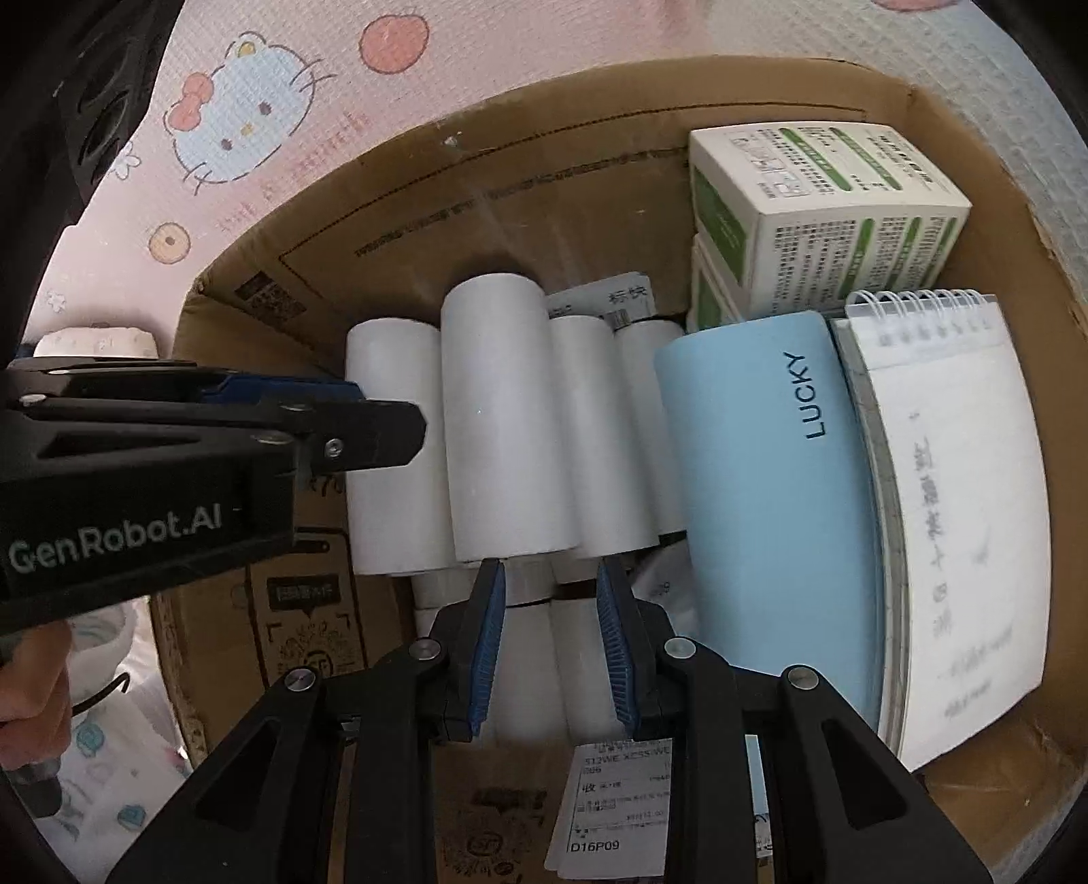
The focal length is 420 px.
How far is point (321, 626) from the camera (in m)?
0.15
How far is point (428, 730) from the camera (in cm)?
6.1
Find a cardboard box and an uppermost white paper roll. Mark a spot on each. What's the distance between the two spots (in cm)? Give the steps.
Cardboard box: pixel (561, 182), depth ≈ 12.5 cm
Uppermost white paper roll: pixel (511, 498), depth ≈ 13.7 cm
Offset across the image ≈ 11.2 cm
Depth offset = 13.7 - 12.5 = 1.2 cm
Total distance = √(offset across the image² + depth offset²) = √(11.2² + 1.2²) = 11.3 cm
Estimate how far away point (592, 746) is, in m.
0.16
